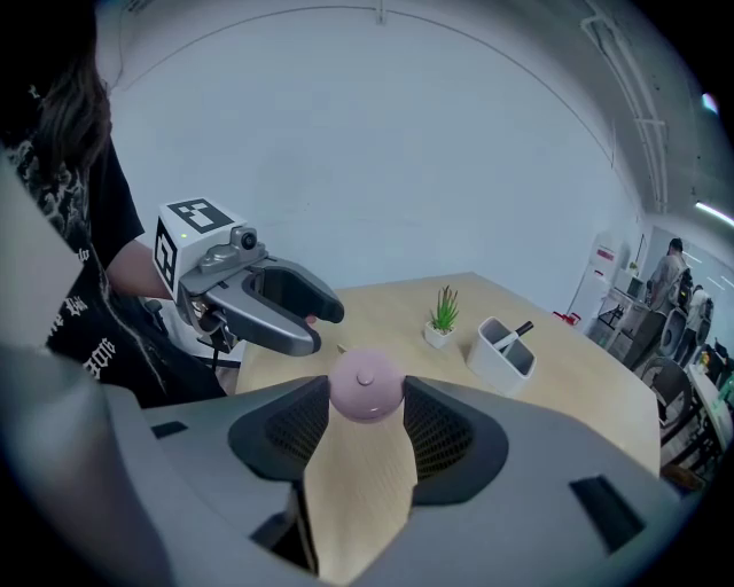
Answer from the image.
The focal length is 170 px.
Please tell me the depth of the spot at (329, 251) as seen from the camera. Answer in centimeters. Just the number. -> 77.8
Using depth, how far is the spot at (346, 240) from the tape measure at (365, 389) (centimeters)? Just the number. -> 73.2
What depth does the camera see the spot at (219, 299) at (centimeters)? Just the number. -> 11.4
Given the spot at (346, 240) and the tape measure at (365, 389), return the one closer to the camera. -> tape measure at (365, 389)
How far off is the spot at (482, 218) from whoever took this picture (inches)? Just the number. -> 30.6
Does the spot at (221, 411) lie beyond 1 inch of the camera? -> yep
